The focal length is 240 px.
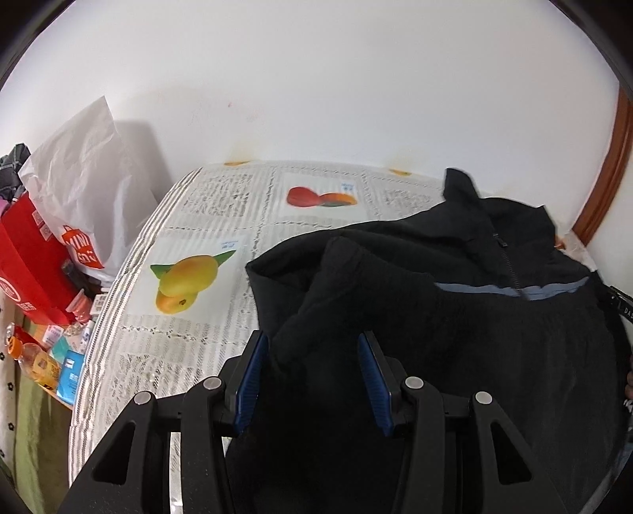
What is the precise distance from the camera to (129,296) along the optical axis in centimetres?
17.6

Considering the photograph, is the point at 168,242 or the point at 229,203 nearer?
the point at 168,242

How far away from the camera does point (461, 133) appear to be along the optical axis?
0.291m

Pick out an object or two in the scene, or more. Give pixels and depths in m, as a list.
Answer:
- fruit-print desk (206, 206): 0.258 m

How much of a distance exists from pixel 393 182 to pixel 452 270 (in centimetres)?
18.0

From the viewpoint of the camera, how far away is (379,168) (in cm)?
34.8

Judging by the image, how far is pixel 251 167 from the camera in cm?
32.0

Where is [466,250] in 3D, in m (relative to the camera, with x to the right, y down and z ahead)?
(0.157, -0.024, 0.214)

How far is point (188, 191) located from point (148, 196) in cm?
12.8

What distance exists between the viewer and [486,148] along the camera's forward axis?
0.302 metres

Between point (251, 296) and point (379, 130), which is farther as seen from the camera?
point (379, 130)

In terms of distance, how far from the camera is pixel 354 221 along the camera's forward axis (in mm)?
256

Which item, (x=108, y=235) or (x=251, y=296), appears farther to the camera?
(x=108, y=235)

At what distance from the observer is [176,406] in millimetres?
67

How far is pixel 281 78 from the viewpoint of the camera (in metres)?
0.249

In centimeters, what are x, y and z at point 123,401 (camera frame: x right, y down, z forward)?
(-13.7, 9.3, 11.9)

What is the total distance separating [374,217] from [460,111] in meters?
0.247

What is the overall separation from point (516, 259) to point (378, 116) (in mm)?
272
